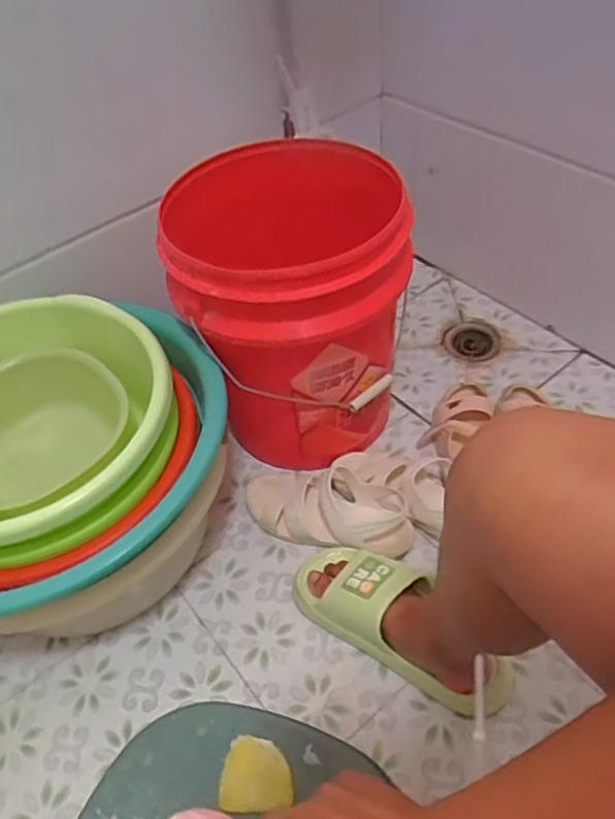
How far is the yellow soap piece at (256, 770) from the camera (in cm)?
43.3
